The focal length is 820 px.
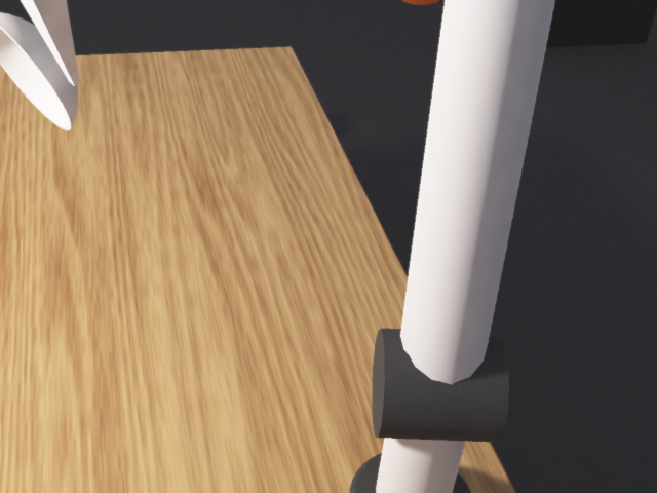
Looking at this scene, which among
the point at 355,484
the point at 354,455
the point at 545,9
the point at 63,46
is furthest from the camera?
the point at 354,455

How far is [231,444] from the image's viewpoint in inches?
28.51

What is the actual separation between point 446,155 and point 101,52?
2.54m

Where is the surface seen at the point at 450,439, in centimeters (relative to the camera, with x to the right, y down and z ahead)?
(8.2, 13.0, 55.6)

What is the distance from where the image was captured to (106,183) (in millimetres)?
1030

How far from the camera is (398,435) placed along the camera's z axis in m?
0.55

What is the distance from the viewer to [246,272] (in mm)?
912

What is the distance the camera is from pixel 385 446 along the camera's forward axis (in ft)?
2.00

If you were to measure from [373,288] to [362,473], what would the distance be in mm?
277

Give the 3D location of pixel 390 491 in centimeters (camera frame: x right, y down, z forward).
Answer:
(4.7, 18.4, 61.7)

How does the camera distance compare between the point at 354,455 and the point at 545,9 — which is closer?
the point at 545,9

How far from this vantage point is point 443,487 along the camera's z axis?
605 mm

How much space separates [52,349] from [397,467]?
0.38 meters

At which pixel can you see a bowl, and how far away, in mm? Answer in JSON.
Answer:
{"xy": [26, 69], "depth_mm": 666}

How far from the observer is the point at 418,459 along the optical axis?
0.58m

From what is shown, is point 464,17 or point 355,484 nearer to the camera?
point 464,17

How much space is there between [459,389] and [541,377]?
1248 mm

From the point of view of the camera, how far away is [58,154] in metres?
1.07
